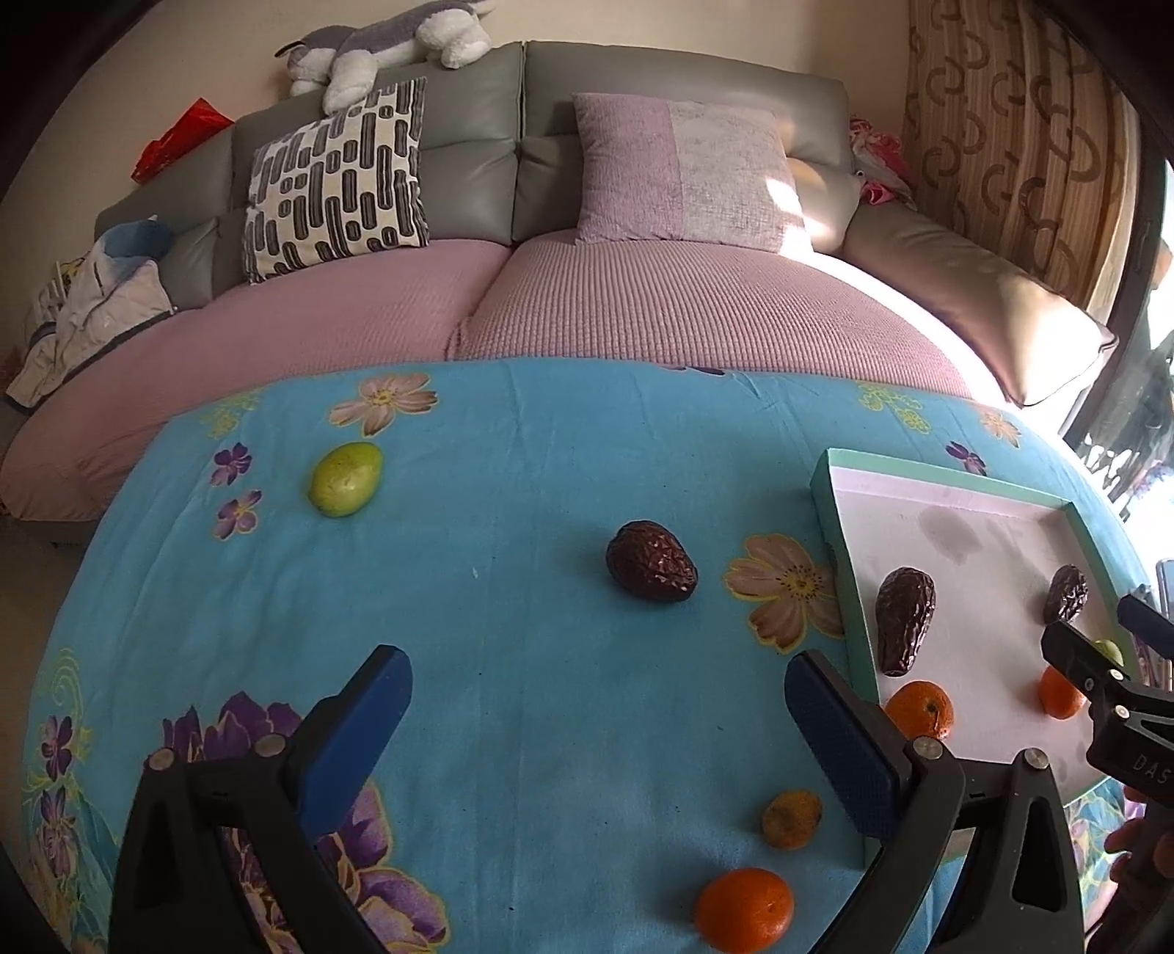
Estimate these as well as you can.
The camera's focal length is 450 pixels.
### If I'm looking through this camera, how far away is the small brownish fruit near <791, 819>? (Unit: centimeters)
about 12.8 centimeters

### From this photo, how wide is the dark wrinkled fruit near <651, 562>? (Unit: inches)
about 1.8 inches

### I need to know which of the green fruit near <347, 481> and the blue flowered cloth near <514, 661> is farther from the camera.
the green fruit

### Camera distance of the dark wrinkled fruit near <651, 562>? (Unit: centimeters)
about 20.1 centimeters

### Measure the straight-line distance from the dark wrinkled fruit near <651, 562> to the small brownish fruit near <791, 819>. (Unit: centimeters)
about 12.6 centimeters

